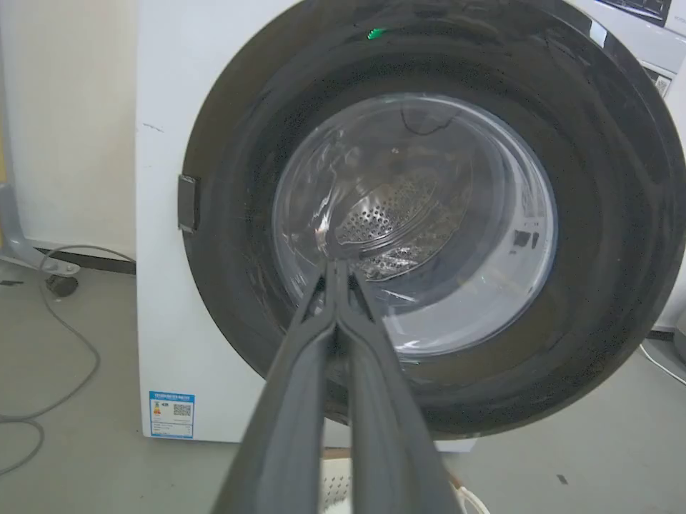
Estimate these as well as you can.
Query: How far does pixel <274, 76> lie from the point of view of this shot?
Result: about 334 millimeters
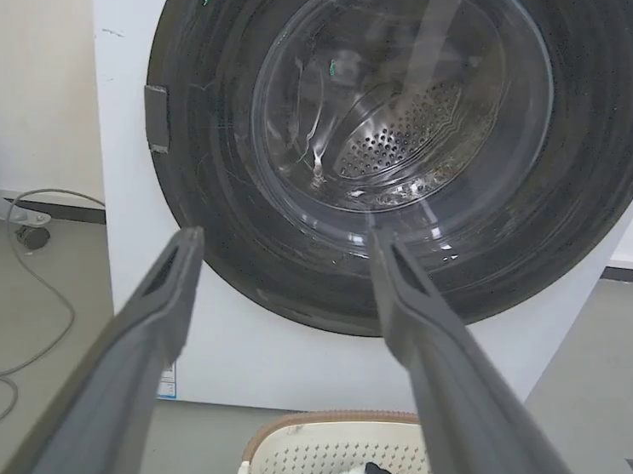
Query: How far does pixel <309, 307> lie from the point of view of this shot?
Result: about 507 millimeters
